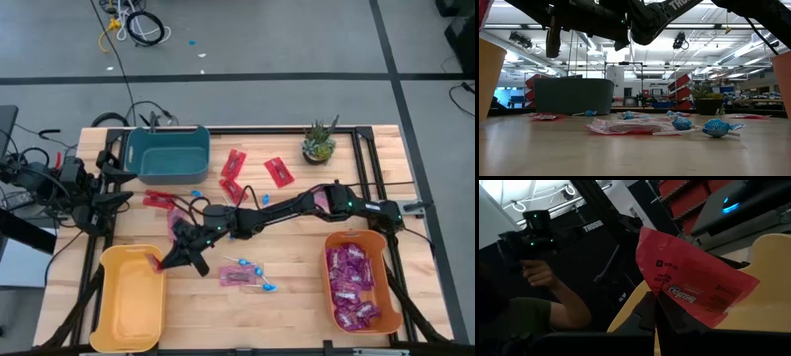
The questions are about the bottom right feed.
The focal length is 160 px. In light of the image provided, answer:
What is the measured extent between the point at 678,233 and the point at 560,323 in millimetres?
2136

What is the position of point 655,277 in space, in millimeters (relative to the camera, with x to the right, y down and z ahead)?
(13, 6, 103)

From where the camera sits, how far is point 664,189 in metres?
2.06

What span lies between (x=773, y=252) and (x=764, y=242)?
1.8 cm

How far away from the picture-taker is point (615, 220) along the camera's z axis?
0.36m

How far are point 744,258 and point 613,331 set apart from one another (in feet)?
1.17

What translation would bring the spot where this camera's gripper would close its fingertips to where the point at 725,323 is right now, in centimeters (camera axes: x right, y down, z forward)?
(14.8, 7.9, 16.9)

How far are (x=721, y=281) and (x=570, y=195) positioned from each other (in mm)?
4667

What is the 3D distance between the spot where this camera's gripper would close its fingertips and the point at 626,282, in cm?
51.5

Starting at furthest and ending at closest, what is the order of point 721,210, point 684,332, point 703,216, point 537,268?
point 703,216
point 721,210
point 537,268
point 684,332

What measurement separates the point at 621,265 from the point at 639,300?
0.27m

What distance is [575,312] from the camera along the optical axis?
2.134 feet

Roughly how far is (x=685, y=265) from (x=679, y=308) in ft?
0.12

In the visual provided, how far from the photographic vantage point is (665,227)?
246.1 cm

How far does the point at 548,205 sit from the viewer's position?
3737mm

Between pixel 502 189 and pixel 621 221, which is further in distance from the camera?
pixel 502 189

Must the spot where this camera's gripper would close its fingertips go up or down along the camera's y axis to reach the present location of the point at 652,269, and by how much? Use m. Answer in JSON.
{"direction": "up", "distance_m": 0.018}

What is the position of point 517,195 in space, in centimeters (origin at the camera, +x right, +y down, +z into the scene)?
(-237.0, -145.4, 311.3)

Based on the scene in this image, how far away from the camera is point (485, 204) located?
209.6 cm

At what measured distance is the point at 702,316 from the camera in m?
0.12

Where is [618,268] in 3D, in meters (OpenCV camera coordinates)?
(-0.067, -0.001, 0.597)

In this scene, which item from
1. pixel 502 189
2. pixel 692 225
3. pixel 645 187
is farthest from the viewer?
pixel 502 189

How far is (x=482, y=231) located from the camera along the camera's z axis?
1.97 m

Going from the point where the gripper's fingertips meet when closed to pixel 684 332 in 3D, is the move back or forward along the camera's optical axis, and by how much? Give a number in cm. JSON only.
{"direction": "back", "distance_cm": 5.4}

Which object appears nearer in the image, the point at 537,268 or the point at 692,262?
the point at 692,262

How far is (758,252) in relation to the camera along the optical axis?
0.23m

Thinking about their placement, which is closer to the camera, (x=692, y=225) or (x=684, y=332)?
(x=684, y=332)
